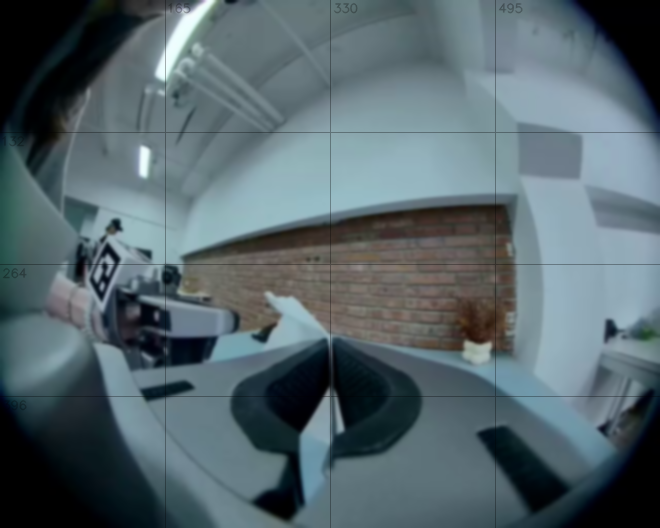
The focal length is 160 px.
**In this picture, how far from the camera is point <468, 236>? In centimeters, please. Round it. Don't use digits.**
fifty-nine centimetres

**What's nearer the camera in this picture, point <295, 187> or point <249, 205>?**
point <295, 187>

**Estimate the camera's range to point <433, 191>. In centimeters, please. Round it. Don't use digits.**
fifty-eight centimetres

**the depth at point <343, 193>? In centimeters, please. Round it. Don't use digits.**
eighty-one centimetres

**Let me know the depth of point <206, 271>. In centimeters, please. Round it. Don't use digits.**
two hundred six centimetres

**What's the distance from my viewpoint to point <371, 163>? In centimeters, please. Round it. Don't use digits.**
seventy-five centimetres

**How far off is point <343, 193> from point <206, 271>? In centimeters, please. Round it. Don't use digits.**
two hundred forty-five centimetres

